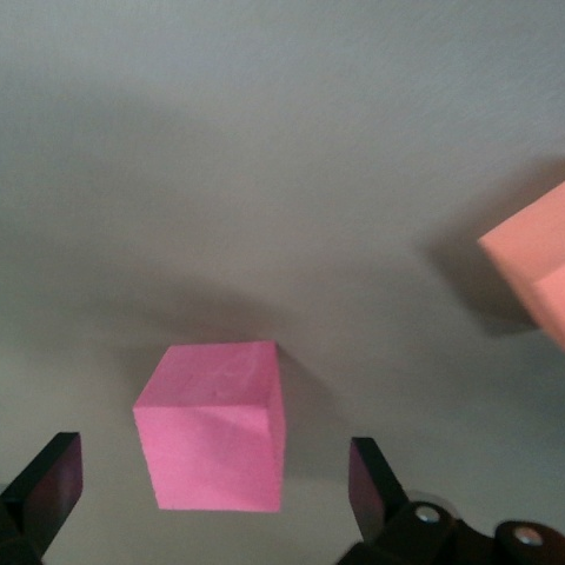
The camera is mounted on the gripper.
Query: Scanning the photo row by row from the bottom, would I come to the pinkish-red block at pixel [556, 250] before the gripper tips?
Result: no
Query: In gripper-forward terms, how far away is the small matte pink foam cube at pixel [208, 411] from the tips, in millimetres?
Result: about 23 millimetres
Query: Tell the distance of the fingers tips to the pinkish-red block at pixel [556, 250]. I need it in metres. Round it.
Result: about 0.14 metres
